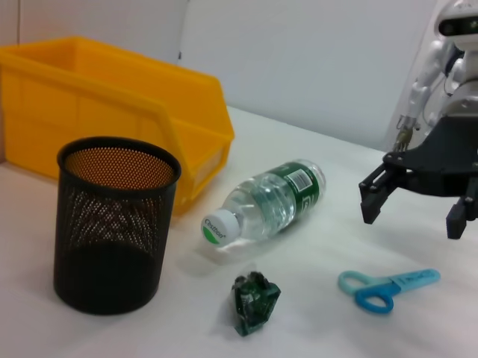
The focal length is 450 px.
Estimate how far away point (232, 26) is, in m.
0.817
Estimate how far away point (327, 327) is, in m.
0.364
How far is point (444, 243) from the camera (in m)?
0.538
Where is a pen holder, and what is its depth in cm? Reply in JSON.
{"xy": [116, 224], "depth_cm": 29.8}
